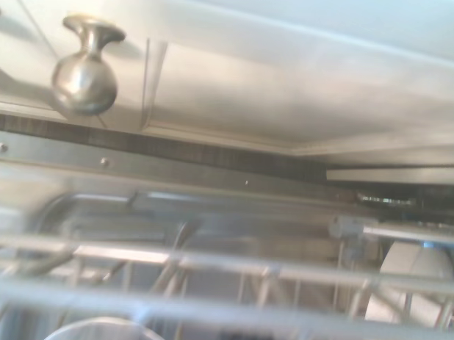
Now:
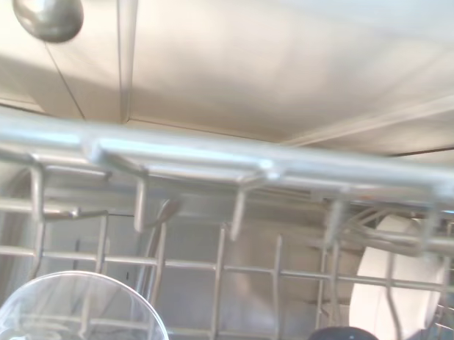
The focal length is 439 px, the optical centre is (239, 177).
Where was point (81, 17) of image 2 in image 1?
[115, 89]
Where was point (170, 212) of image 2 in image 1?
[189, 231]
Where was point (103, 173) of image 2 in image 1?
[126, 200]
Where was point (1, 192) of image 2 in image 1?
[31, 221]
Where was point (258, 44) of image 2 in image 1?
[278, 86]
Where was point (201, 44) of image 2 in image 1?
[223, 84]
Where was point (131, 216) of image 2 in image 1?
[153, 238]
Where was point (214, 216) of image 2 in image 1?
[231, 232]
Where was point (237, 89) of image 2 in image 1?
[256, 113]
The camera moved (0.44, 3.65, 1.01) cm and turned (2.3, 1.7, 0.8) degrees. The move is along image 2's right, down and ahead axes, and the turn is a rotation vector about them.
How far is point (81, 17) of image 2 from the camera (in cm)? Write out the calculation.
Match in image 1: (115, 89)
Lens distortion: small
Corrected for the turn = (115, 89) rotated by (-2.3, -1.7, -0.8) degrees = (101, 108)
Parallax in y = 108 - 17 = 91 px
Pixels from centre = 108 - 177 = -69 px
Depth = (focal length * move down - pixels from centre * move ahead) / parallax = (439 * 3.65 - (-69) * 1.01) / 91 = (1602.35 - (-69.69)) / 91 = 1672.04 / 91 = 18.4 cm
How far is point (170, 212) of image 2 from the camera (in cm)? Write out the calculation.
Match in image 1: (189, 231)
Lens distortion: small
Corrected for the turn = (189, 231) rotated by (-2.3, -1.7, -0.8) degrees = (176, 250)
Parallax in y = 250 - 212 = 38 px
Pixels from centre = 250 - 177 = 73 px
Depth = (focal length * move down - pixels from centre * move ahead) / parallax = (439 * 3.65 - 73 * 1.01) / 38 = (1602.35 - 73.73) / 38 = 1528.62 / 38 = 40.2 cm
